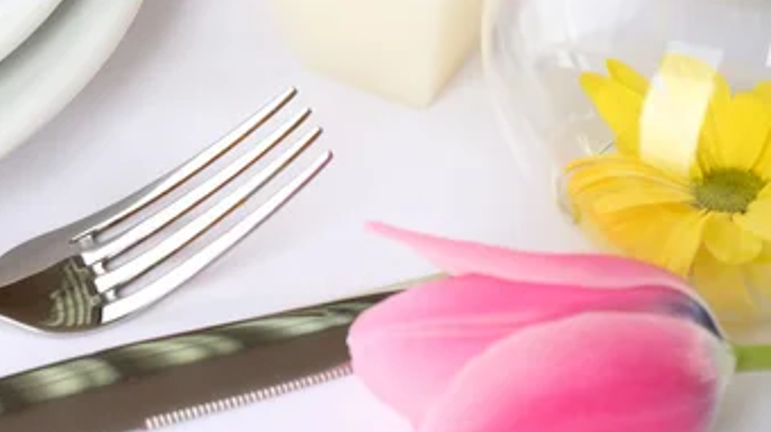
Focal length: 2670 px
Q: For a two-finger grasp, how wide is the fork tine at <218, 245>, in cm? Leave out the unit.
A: 0.3
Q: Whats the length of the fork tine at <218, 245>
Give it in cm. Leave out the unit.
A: 5.0
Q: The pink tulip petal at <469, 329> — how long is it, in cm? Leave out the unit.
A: 5.7
